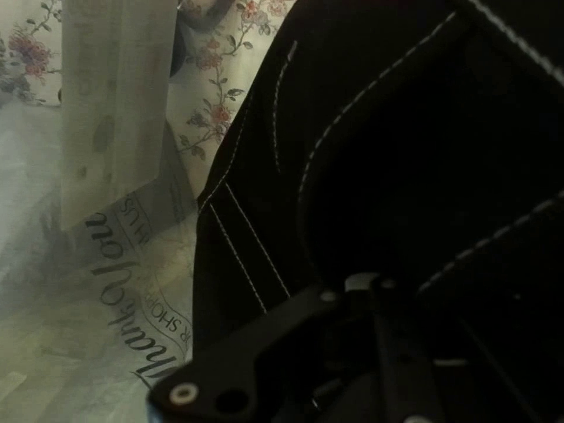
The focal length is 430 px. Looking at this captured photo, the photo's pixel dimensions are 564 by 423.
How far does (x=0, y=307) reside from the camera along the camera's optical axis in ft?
0.814

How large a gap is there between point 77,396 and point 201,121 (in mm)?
251

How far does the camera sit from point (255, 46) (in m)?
0.382

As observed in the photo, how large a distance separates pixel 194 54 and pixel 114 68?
159 millimetres

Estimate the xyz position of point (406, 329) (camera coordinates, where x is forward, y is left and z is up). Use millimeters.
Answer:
(97, -29, -27)

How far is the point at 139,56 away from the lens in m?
0.261

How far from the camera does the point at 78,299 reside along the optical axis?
31.0cm

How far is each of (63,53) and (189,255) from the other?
27.8 centimetres

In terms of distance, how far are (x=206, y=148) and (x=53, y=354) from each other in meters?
0.223

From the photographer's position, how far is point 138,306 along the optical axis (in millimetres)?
392

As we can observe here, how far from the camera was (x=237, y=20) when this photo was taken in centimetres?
37.3

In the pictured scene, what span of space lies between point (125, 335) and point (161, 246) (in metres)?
0.082

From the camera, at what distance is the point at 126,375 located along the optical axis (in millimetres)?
353

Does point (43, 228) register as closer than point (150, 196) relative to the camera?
Yes

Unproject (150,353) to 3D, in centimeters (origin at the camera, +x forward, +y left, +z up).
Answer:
(37.9, 11.2, -12.2)

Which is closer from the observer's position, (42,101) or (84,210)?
(84,210)

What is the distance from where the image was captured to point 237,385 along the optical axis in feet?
0.291

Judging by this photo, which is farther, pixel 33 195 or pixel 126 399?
pixel 126 399

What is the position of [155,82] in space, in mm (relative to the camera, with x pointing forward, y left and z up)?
(287, 81, 83)

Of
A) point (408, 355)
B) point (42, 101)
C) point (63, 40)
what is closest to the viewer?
point (408, 355)

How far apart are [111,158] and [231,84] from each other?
0.166 meters

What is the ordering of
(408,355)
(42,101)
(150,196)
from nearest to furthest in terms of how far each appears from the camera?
(408,355) → (150,196) → (42,101)

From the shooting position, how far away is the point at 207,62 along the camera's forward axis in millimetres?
392
